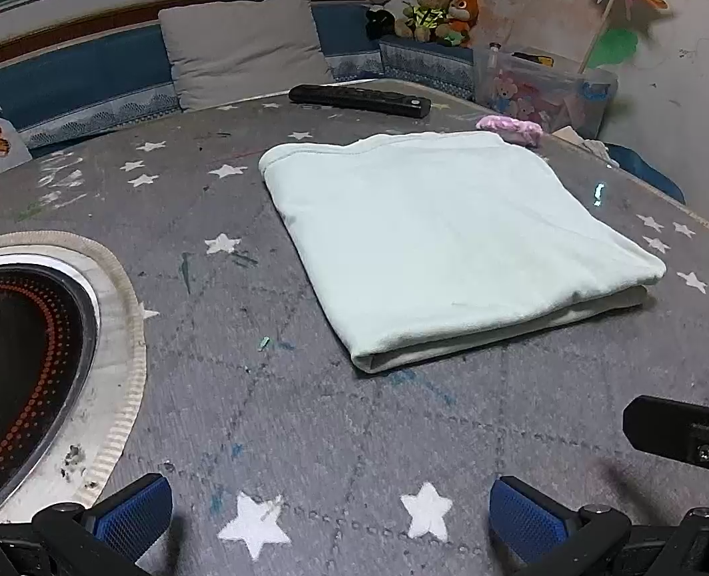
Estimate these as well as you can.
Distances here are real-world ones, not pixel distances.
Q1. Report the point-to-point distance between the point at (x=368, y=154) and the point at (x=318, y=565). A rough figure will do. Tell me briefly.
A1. Best guess: 28 centimetres.

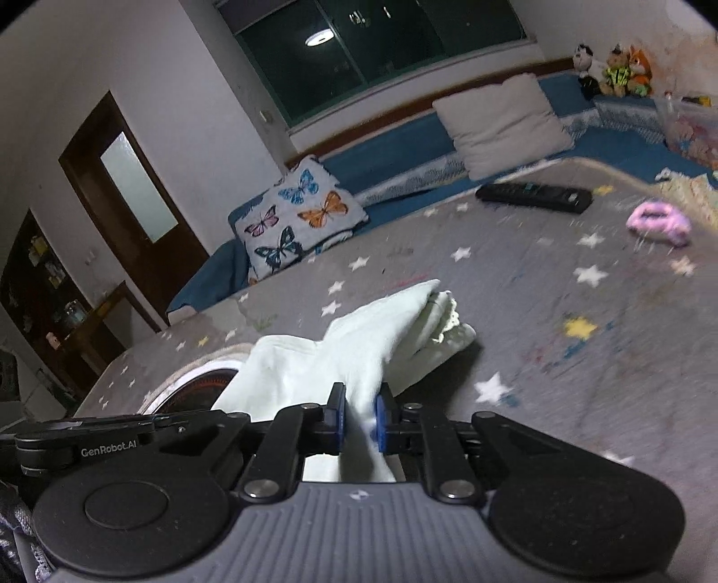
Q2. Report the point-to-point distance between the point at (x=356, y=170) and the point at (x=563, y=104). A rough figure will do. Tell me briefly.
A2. Best guess: 124 centimetres.

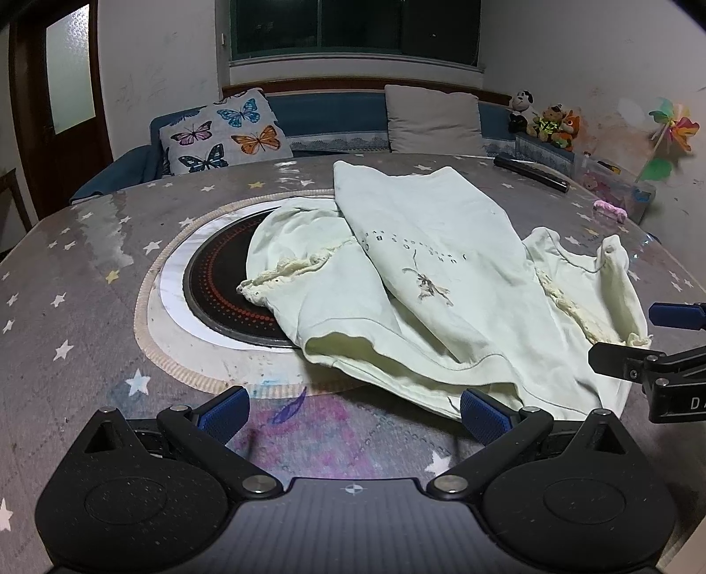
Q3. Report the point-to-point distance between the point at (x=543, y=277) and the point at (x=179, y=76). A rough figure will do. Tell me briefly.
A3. Best guess: 213 centimetres.

